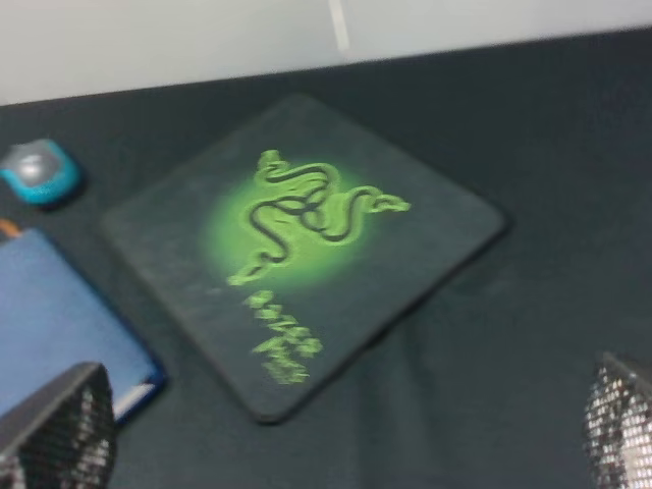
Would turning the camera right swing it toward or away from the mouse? Away from.
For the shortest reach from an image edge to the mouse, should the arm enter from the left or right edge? Left.
